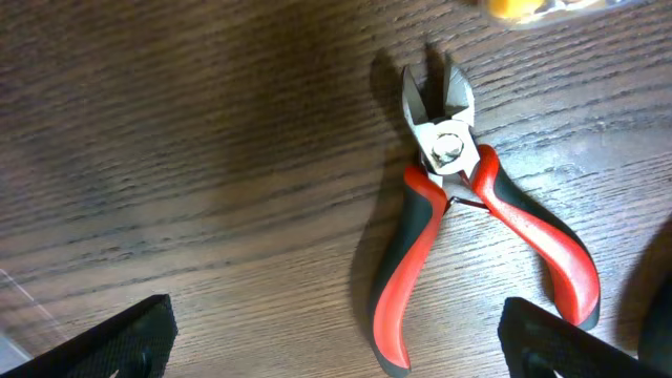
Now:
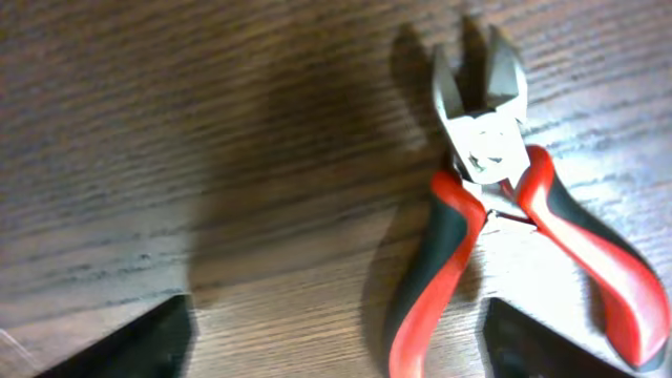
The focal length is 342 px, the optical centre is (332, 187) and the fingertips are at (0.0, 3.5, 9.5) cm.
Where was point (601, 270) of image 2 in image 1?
[541, 245]
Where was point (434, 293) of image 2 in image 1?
[407, 266]
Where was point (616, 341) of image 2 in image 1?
[562, 308]
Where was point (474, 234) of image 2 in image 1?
[438, 217]
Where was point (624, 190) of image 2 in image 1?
[561, 180]
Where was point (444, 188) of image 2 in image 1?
[414, 179]
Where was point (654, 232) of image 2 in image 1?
[587, 215]
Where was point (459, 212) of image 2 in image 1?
[426, 199]
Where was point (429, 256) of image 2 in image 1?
[404, 237]
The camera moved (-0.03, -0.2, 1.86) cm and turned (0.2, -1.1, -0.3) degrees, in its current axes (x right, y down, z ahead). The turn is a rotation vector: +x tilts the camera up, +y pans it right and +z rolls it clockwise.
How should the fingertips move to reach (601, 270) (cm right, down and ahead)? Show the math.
Same point in image 1: (541, 245)
Lens distortion: small
With the camera's turn undone = (541, 245) rotated by (-0.2, 1.1, 0.3) degrees = (550, 248)
Shift in x = 550 - 601 = -51 px
Pixels from centre = 550 - 332 = 218 px
Depth = (focal length * move right - pixels from centre * move ahead) / shift = (342 * (-0.03) - 218 * 1.86) / (-51) = (-10.26 - 405.48) / (-51) = -415.74 / (-51) = 8.2 cm
Right of the camera = (x - centre x) * depth / focal length = (601 - 332) * 8.2 / 342 = 6.4 cm
Down from the camera = (y - centre y) * depth / focal length = (270 - 187) * 8.2 / 342 = 2.0 cm
Offset = (right, down, depth) - fingertips = (6.4, 2.0, 8.2) - (0.0, 3.5, 9.5) = (6.4, -1.5, -1.3) cm
Between the fingers? no
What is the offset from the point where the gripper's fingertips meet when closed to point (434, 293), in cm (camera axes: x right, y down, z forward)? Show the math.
Same point in image 1: (407, 266)
Lens distortion: small
With the camera's turn undone = (407, 266) rotated by (-0.2, 1.1, 0.3) degrees = (414, 268)
Shift in y = 268 - 293 = -25 px
Pixels from centre = 268 - 187 = 81 px
Depth = (focal length * move down - pixels from centre * move ahead) / shift = (342 * (-0.2) - 81 * 1.86) / (-25) = (-68.4 - 150.66) / (-25) = -219.06 / (-25) = 8.8 cm
Right of the camera = (x - centre x) * depth / focal length = (434 - 332) * 8.8 / 342 = 2.6 cm
Down from the camera = (y - centre y) * depth / focal length = (293 - 187) * 8.8 / 342 = 2.7 cm
Offset = (right, down, depth) - fingertips = (2.6, 2.7, 8.8) - (0.0, 3.5, 9.5) = (2.6, -0.8, -0.7) cm
Between the fingers? maybe
